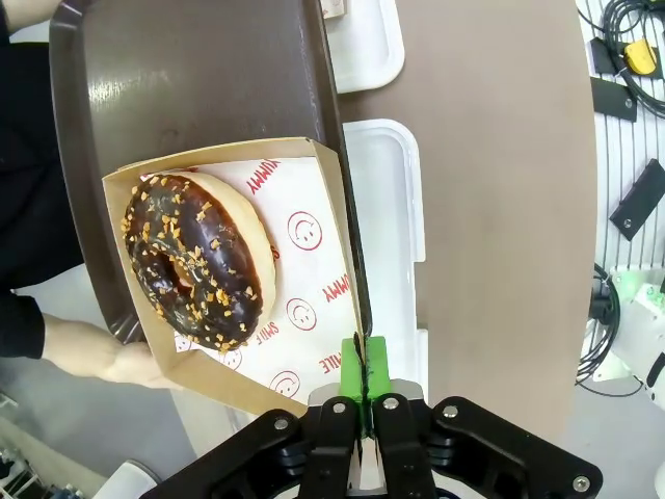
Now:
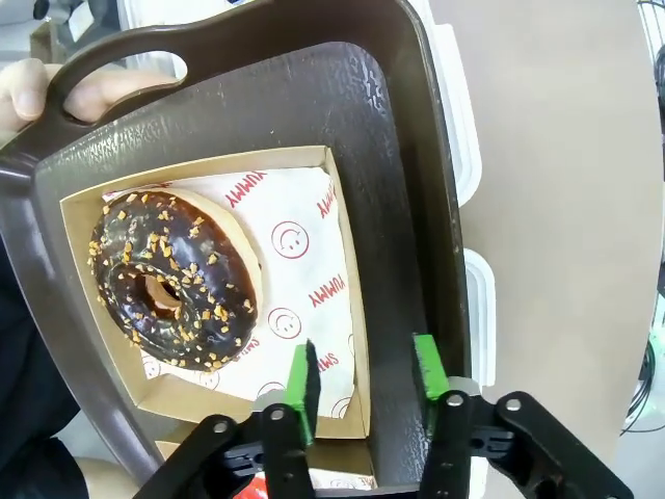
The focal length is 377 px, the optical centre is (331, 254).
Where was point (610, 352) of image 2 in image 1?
[552, 253]
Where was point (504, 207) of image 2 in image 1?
[429, 92]
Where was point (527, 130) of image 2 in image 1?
[449, 32]
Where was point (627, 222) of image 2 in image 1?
[553, 117]
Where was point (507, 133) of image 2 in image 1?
[431, 34]
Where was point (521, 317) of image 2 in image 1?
[451, 197]
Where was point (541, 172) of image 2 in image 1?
[463, 65]
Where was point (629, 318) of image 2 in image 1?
[568, 217]
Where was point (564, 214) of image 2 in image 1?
[487, 102]
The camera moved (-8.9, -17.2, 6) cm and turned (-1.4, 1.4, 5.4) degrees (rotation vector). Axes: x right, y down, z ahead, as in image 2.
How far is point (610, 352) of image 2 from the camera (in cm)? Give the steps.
Same point in image 1: (552, 253)
Lens distortion: too large to triangulate
Depth ≈ 39.4 cm
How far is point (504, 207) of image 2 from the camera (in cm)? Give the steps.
Same point in image 1: (429, 92)
Lens distortion: too large to triangulate
Depth ≈ 36.4 cm
